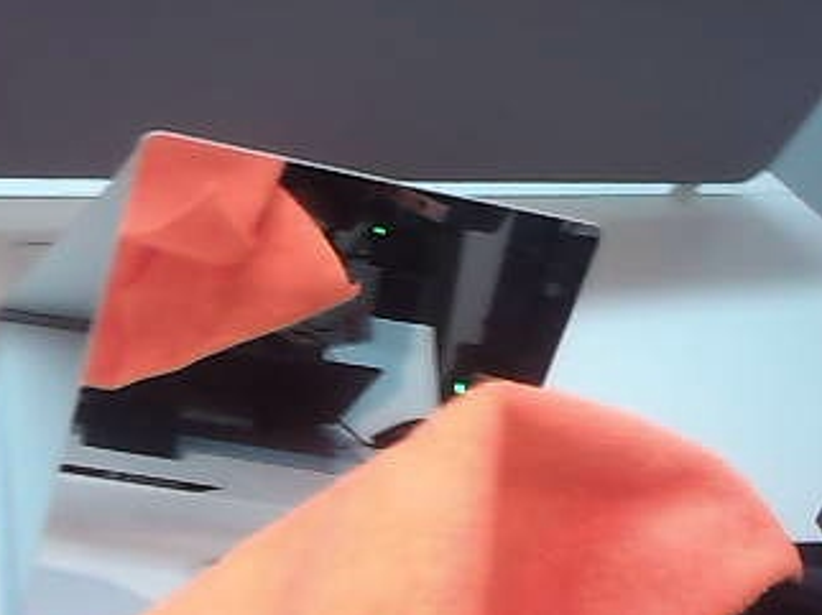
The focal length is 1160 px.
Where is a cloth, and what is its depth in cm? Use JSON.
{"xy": [223, 261], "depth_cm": 40.9}
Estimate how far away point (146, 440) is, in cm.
45.7
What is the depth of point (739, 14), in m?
0.919
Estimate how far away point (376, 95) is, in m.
0.785
